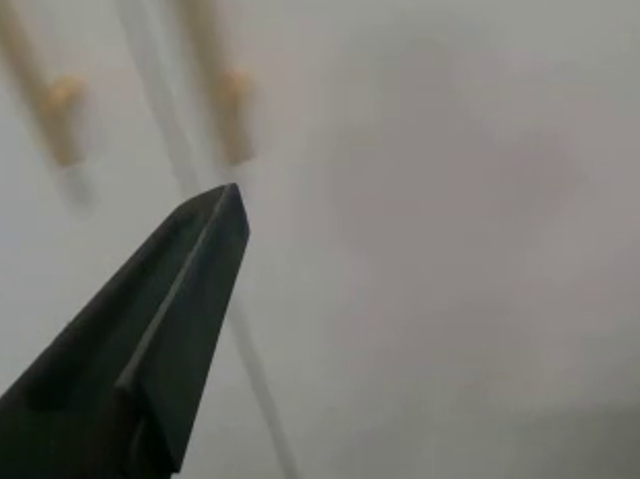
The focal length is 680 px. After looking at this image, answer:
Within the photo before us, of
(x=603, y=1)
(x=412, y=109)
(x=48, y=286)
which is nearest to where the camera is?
(x=603, y=1)

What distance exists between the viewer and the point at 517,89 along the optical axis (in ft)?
0.944

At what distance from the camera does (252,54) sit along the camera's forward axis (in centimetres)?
29.5

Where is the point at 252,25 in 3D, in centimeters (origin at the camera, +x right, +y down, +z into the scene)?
(-2.7, -8.9, 28.6)

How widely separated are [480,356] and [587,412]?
106 mm

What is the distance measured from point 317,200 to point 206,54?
0.093m

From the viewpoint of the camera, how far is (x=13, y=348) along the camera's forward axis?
0.465 meters

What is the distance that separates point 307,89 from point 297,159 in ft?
0.132

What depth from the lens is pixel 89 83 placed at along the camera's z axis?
319mm

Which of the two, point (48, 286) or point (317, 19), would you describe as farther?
point (48, 286)

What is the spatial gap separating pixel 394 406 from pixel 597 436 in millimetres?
160

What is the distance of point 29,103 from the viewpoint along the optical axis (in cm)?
32.0

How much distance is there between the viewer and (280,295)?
0.404 meters

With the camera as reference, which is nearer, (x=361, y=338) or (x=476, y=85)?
(x=476, y=85)

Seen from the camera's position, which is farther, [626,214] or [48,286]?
[48,286]

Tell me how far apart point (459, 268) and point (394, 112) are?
0.356 feet

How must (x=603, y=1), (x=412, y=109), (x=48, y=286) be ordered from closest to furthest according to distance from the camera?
1. (x=603, y=1)
2. (x=412, y=109)
3. (x=48, y=286)

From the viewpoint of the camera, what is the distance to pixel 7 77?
321mm

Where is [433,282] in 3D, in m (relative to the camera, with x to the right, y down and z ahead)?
(0.066, 0.025, 0.381)

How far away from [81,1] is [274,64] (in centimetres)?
8.0

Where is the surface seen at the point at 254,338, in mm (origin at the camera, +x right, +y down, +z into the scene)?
(-39, 62, 435)

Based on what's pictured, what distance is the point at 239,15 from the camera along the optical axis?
0.284 metres

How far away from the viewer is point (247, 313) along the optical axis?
419mm
